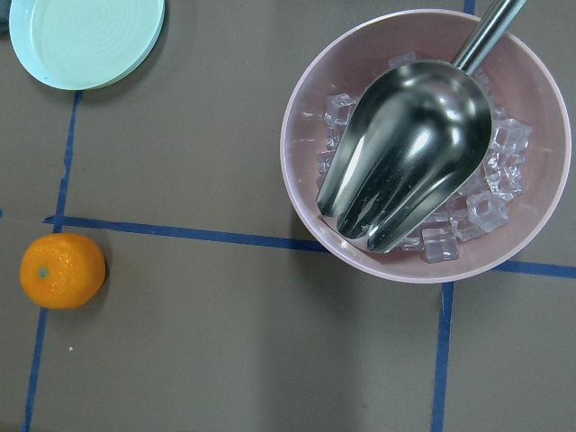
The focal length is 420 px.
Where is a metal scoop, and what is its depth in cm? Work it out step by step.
Location: (417, 137)
Edge pixels: (385, 74), (481, 160)
Size in the image = √((481 − 385)² + (160 − 74)²) = 129 px
Physical size ≈ 9.2 cm
Depth = focal length × physical size / size in the image = 420 × 9.2 / 129 = 30.0 cm
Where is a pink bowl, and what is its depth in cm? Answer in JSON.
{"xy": [356, 58], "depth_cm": 33.9}
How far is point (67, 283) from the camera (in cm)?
38.5
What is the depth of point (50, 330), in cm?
43.7
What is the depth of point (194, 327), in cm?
41.0
